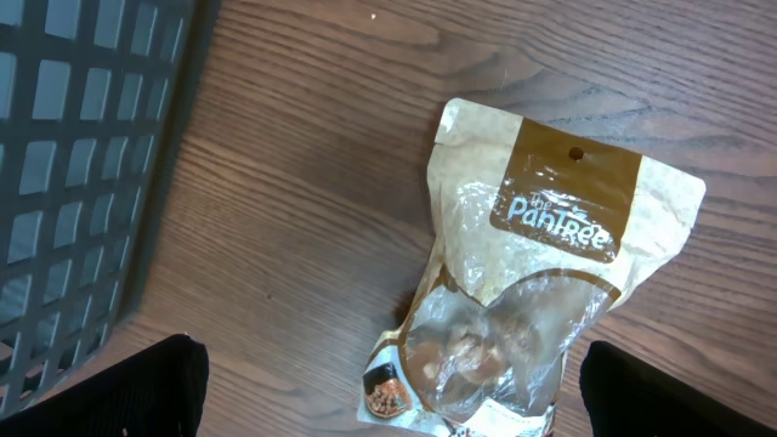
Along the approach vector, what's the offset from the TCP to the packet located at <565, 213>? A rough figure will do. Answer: Something like 12 cm.
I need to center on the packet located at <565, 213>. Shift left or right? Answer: Looks like right.
